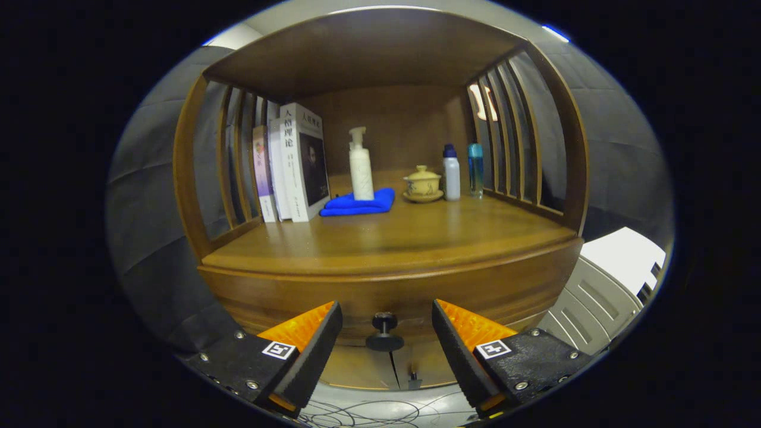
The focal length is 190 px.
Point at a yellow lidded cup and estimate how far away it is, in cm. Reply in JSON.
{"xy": [423, 183], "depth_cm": 38.1}
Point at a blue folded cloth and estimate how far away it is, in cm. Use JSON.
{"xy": [358, 203], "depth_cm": 36.4}
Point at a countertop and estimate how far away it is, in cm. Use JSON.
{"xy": [386, 237], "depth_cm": 24.5}
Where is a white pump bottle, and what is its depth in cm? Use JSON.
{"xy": [361, 167], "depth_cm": 38.1}
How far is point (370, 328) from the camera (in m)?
0.18
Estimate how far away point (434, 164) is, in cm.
48.7
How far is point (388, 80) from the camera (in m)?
0.38
